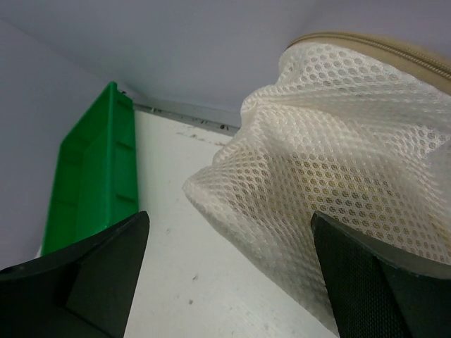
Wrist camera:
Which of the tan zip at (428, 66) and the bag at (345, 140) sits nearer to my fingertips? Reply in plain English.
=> It's the bag.
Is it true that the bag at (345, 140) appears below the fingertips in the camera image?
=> No.
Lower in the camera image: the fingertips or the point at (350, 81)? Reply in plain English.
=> In the camera image, the fingertips appear lower than the point at (350, 81).
